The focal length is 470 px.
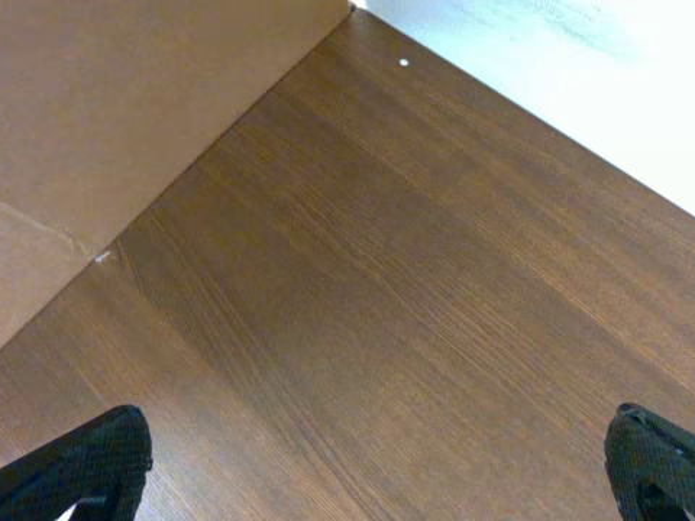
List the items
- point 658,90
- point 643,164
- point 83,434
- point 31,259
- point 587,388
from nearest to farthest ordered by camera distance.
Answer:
point 83,434 → point 658,90 → point 587,388 → point 643,164 → point 31,259

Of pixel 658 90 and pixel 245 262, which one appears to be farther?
pixel 245 262

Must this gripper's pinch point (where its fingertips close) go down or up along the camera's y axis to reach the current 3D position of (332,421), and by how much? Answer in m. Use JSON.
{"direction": "down", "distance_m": 0.116}

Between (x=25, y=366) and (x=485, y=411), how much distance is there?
0.47 m

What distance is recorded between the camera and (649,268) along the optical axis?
0.43 meters

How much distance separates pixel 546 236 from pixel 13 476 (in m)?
0.46

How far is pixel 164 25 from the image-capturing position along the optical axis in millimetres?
428

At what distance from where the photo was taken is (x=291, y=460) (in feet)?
1.43

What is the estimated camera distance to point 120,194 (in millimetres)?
515

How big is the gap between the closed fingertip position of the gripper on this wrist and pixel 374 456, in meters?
0.36

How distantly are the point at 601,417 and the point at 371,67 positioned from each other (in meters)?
0.45

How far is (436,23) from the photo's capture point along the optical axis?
510 millimetres

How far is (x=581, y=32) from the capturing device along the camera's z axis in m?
0.38

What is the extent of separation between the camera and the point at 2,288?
484mm

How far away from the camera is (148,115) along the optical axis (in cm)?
47.5

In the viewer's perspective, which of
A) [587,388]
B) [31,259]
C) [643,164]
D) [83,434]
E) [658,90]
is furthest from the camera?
[31,259]

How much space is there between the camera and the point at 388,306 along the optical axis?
1.523ft

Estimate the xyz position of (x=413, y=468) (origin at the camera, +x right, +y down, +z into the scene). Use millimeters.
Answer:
(59, 185, 414)

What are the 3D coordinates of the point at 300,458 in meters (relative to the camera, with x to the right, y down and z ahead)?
(-0.042, 0.182, 0.435)

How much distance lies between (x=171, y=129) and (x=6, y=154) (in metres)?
0.15

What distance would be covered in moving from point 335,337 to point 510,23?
34.3 centimetres

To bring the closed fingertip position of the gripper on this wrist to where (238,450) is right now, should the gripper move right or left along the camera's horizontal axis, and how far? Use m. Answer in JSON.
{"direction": "left", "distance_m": 0.108}

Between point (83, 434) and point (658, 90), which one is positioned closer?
point (83, 434)

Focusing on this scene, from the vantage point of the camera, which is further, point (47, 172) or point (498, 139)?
point (498, 139)

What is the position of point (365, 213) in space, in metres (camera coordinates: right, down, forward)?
(0.020, -0.050, 0.500)

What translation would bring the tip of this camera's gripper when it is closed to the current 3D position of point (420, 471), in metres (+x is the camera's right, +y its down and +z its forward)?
(0.059, 0.153, 0.317)

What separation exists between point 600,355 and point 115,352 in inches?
18.86
